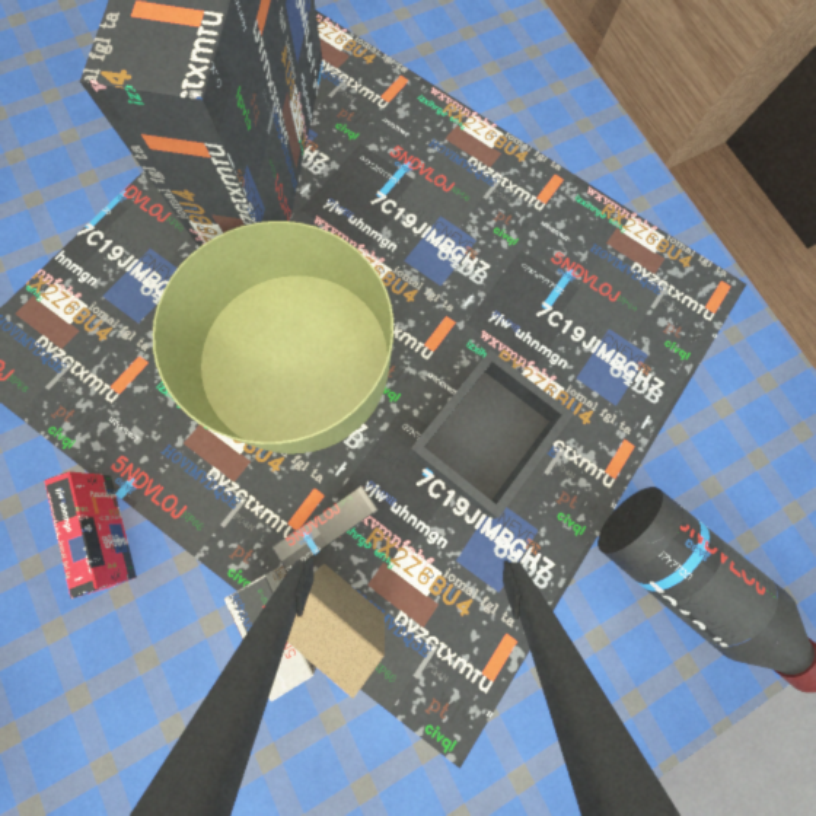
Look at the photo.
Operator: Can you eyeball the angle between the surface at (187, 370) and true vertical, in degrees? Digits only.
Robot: 2
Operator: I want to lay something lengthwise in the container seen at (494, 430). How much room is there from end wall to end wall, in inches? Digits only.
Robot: 3.0
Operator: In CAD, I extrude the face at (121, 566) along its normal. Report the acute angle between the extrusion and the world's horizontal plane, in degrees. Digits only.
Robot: 0
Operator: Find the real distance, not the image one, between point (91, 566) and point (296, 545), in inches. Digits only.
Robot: 4.5
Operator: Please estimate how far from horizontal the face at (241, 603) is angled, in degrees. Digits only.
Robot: 0
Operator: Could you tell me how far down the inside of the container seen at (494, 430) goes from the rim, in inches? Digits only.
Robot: 1.0
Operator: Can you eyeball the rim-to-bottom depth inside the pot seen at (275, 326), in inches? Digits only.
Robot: 2.5
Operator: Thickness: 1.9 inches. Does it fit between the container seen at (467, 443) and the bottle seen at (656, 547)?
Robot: yes
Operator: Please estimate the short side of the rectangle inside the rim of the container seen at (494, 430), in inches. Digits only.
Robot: 2.3
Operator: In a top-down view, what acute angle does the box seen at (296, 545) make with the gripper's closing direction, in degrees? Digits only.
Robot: 35
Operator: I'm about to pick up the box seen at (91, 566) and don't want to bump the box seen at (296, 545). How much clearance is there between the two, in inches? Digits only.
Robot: 3.7
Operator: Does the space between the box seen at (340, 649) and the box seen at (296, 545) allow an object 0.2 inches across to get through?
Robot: yes
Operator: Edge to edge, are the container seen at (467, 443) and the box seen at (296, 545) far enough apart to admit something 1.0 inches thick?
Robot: yes
